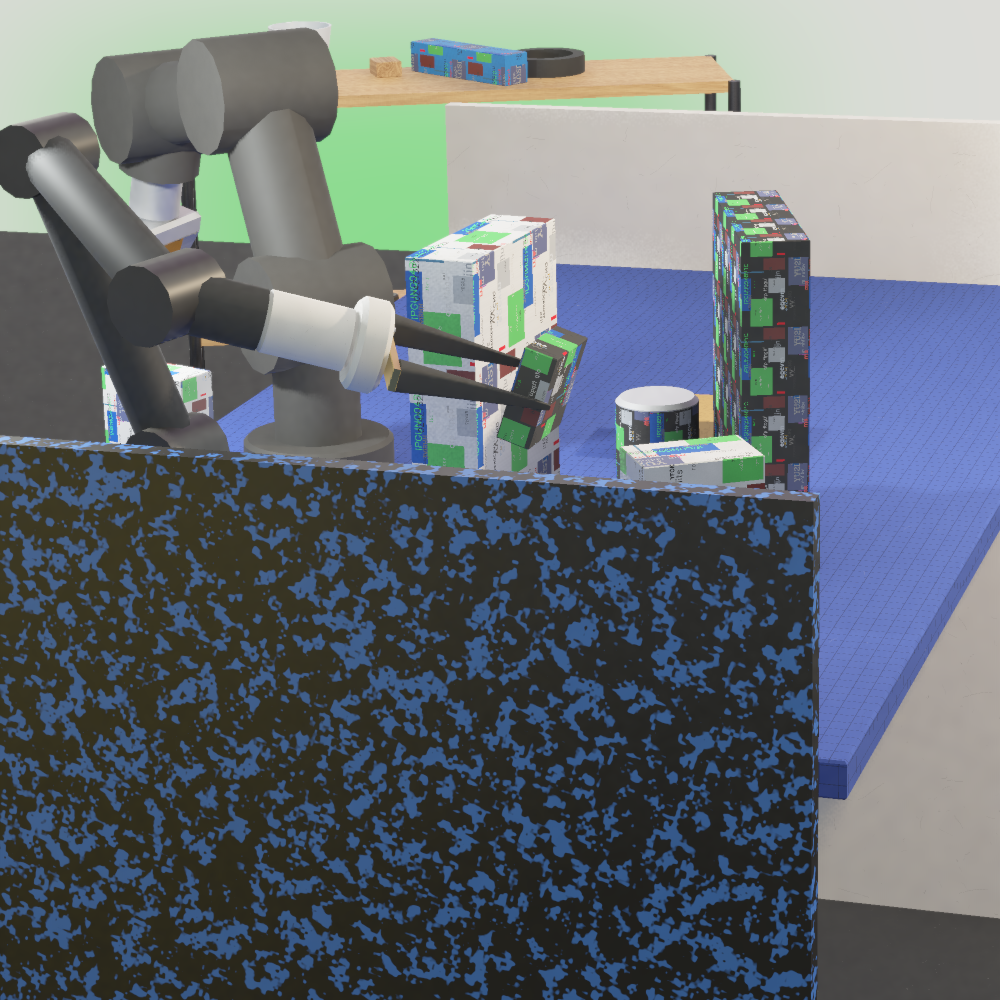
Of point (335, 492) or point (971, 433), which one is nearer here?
point (335, 492)

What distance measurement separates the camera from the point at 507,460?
263.9cm

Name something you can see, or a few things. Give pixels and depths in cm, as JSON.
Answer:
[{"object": "box", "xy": [543, 384], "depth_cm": 231.7}]

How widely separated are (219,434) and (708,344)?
3.161 ft

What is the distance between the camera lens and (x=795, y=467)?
2.63 m

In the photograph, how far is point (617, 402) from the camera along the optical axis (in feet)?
9.19

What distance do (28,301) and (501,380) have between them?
466.8 centimetres

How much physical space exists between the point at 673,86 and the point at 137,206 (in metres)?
1.10

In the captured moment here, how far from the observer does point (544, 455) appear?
271.4 centimetres

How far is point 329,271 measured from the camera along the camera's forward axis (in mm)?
2911

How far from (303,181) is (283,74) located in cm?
10.1

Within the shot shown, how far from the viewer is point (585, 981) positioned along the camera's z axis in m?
2.20

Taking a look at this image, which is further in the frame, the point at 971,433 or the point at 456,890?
the point at 971,433

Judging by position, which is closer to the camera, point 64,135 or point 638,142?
point 64,135

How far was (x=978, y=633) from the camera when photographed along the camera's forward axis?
148.88 inches

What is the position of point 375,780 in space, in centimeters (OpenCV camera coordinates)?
(-8.7, 19.5, 220.5)

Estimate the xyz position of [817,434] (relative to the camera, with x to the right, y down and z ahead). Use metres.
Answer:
(0.308, -0.064, 3.074)

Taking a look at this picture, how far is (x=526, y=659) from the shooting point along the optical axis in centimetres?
214.1
